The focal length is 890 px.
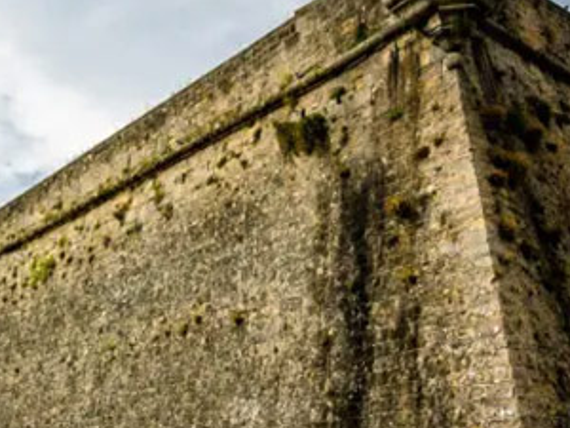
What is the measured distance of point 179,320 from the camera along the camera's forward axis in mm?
14033

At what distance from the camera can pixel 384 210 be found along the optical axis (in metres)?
11.1

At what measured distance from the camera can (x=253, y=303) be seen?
41.6 ft

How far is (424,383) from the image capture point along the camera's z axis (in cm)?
981

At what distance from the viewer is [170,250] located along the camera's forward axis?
1482cm

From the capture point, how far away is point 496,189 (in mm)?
10322

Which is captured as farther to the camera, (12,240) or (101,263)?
(12,240)

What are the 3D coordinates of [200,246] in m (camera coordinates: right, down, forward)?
(-1.34, 0.51, 14.13)

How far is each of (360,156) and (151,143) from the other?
18.0 ft

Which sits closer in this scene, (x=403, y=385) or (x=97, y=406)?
(x=403, y=385)

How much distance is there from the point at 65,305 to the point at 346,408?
8.55 meters

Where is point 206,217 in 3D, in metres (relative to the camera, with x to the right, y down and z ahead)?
(-1.26, 0.06, 14.21)

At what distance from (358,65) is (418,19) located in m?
1.26

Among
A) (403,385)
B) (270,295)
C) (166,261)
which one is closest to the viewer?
(403,385)

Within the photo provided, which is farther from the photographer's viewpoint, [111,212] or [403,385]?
[111,212]

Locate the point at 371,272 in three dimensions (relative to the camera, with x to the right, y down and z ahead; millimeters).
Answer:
(1008, 692, 10974)

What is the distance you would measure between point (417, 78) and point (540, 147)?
5.79 ft

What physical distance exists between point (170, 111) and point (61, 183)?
14.3ft

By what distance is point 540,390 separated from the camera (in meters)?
9.29

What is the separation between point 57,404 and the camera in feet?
54.4

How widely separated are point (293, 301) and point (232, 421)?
5.99 ft

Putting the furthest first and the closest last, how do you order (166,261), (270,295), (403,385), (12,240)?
(12,240) > (166,261) > (270,295) > (403,385)

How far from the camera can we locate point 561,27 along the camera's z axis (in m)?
13.1
